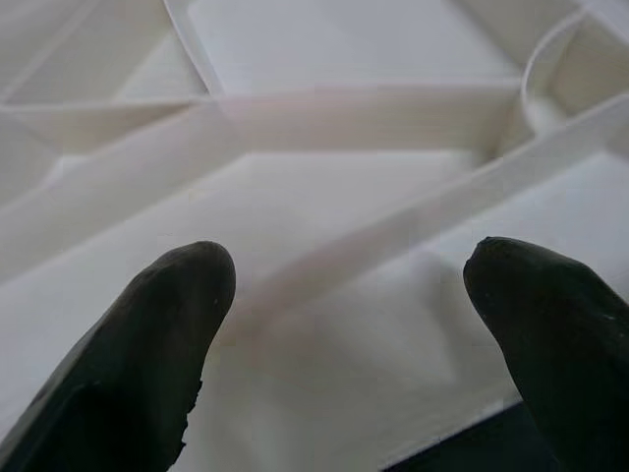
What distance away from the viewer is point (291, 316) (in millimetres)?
122

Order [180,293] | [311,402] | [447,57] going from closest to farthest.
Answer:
1. [180,293]
2. [311,402]
3. [447,57]

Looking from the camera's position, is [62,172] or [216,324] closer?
[216,324]

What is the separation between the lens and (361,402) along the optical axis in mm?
110

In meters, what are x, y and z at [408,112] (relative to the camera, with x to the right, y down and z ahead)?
(0.030, -0.041, 0.133)

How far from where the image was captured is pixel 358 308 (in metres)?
0.121

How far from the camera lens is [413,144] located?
0.140m

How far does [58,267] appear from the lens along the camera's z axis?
0.146 m

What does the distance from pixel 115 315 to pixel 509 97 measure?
125 mm

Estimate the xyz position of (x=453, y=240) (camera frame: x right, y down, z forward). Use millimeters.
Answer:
(42, 2, 124)

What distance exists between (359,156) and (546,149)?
5.9 cm

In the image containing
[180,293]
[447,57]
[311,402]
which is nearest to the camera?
[180,293]

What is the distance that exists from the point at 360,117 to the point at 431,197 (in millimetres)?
39

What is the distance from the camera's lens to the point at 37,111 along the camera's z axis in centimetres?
15.7

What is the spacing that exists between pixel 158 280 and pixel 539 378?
0.235ft

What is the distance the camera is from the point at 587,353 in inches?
2.39

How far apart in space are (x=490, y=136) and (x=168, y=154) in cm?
11.3

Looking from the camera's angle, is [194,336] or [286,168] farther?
[286,168]

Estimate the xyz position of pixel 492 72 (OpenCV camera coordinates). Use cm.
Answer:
(6.4, -5.9, 14.5)

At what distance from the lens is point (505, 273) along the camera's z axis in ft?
0.282

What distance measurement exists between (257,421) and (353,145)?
0.095 meters

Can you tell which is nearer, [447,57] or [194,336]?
[194,336]

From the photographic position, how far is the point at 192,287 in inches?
3.16
